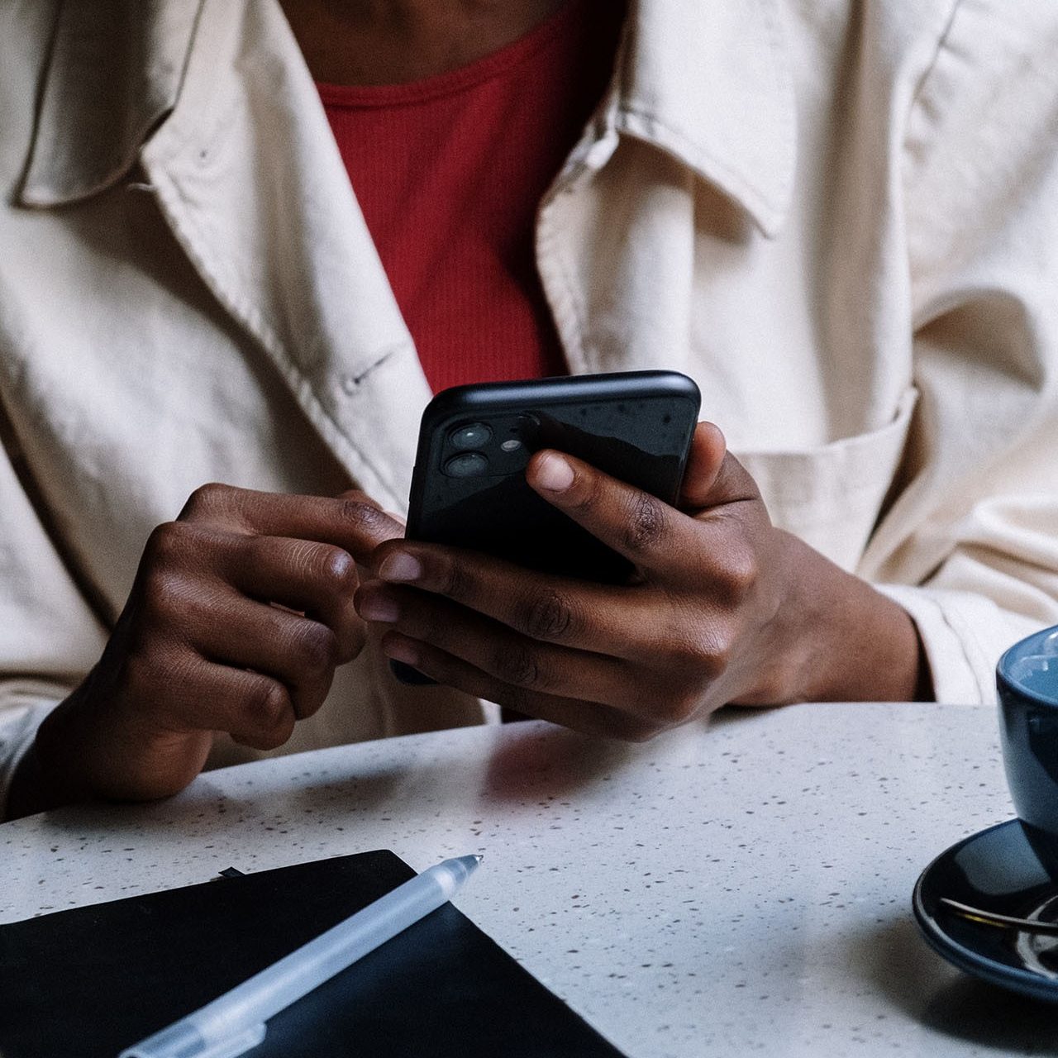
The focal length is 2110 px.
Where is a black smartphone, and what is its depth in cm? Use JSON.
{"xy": [524, 426], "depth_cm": 56.8}
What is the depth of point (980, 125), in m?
0.812
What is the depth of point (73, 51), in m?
0.831
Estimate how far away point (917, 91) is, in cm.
81.1
